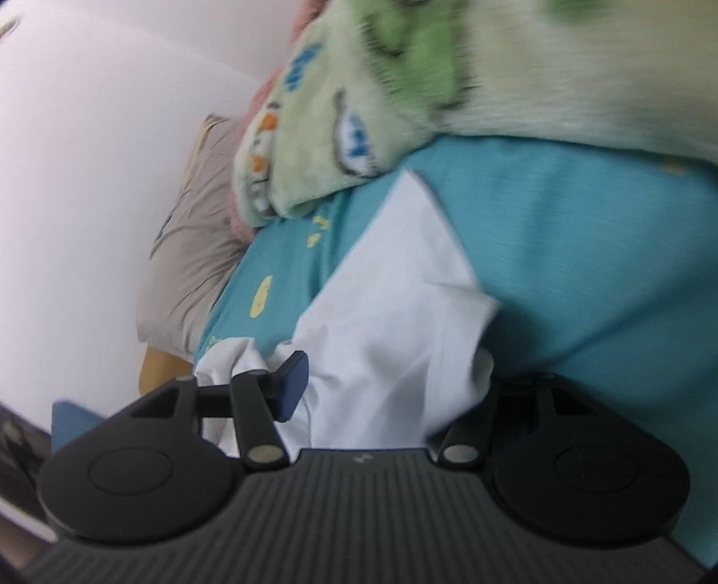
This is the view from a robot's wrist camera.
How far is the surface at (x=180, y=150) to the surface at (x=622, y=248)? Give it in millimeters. Approx. 1118 millimetres
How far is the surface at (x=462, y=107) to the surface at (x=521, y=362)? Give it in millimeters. Approx. 125 millimetres
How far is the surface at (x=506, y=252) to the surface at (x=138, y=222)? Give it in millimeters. Approx. 1077 millimetres
